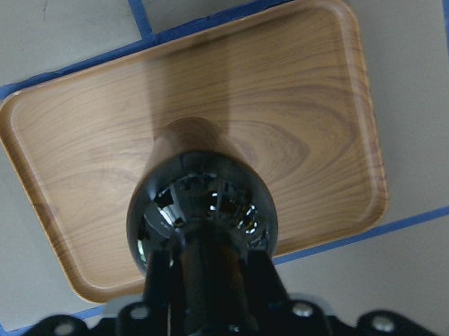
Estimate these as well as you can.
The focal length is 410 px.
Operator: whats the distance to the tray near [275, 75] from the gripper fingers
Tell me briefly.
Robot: The distance separating the tray near [275, 75] from the fingertips is 22.4 centimeters.
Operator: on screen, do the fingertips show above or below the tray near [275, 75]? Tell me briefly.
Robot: The fingertips appear below the tray near [275, 75] in the photo.
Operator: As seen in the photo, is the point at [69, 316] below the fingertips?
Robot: Yes.
